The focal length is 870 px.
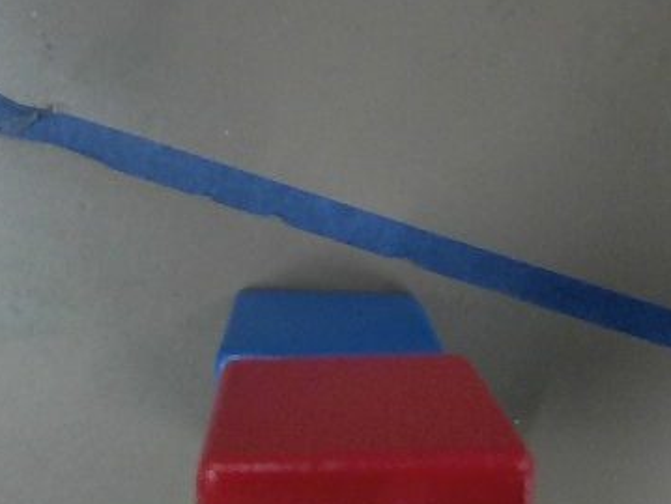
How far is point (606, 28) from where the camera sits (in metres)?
0.215

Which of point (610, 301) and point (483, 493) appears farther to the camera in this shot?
point (610, 301)

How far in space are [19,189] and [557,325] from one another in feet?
0.470

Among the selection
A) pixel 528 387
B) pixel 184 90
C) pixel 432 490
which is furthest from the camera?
pixel 528 387

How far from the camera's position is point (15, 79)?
211 mm

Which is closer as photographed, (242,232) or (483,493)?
(483,493)

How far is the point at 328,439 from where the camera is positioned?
0.448ft

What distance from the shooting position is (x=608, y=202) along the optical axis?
0.735 feet

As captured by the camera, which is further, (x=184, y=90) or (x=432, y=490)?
(x=184, y=90)

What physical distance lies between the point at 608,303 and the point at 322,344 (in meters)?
0.085

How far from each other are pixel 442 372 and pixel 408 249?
0.062 metres

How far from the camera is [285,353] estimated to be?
182 mm

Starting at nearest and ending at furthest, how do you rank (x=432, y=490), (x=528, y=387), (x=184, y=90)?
(x=432, y=490)
(x=184, y=90)
(x=528, y=387)

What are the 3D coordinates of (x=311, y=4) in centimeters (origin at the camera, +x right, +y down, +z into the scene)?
(-0.6, -5.9, 21.1)

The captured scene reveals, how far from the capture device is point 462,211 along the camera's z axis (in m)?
0.223

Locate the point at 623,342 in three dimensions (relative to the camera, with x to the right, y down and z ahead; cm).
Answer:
(7.6, 2.4, 23.3)

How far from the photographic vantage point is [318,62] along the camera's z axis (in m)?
0.214

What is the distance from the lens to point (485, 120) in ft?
0.716

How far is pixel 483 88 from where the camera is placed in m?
0.217

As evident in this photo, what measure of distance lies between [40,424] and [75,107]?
86 millimetres

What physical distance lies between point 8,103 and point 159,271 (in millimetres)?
56

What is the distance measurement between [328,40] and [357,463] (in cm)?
11.7

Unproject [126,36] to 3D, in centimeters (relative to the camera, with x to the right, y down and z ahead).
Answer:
(-5.1, -5.2, 21.0)
